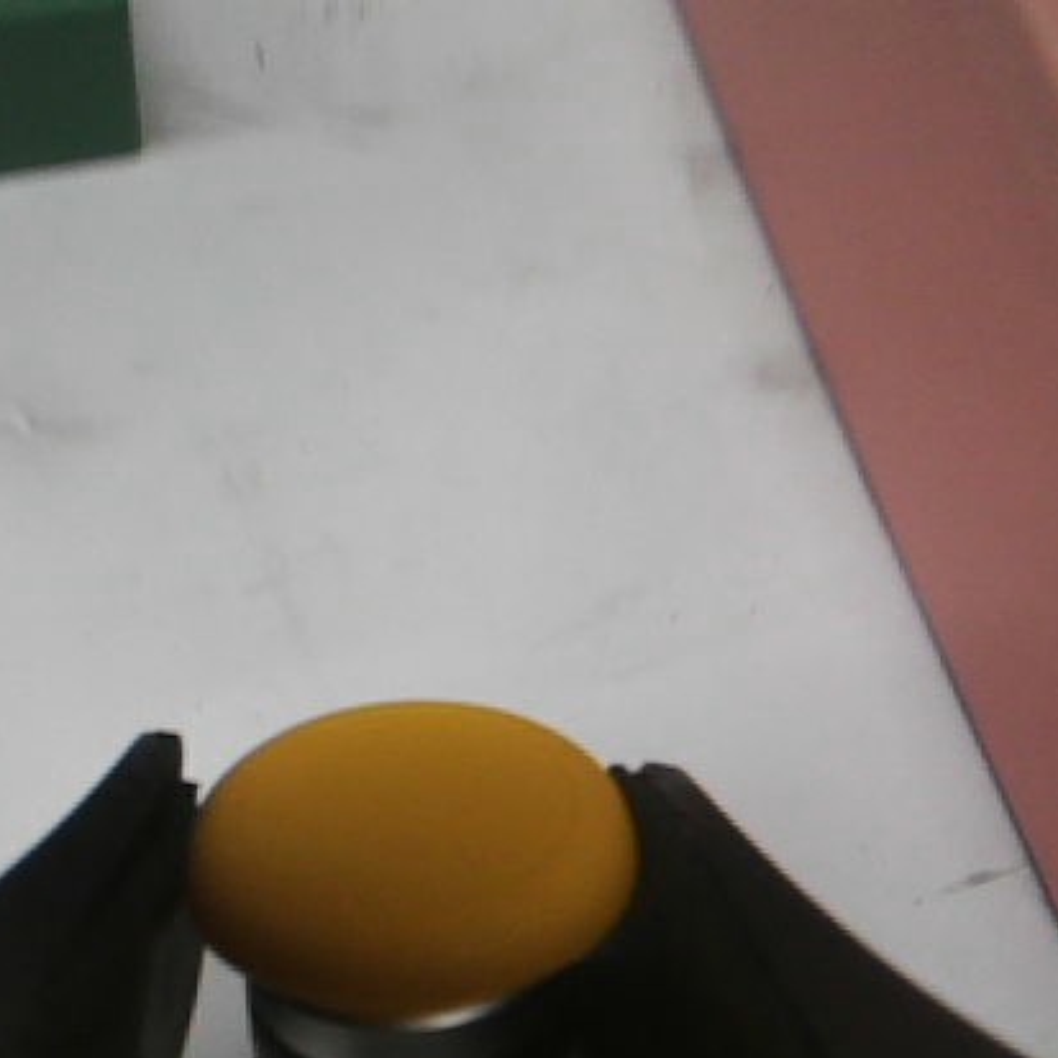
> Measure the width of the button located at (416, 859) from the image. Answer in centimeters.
3.8 cm
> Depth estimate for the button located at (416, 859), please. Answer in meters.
0.103 m
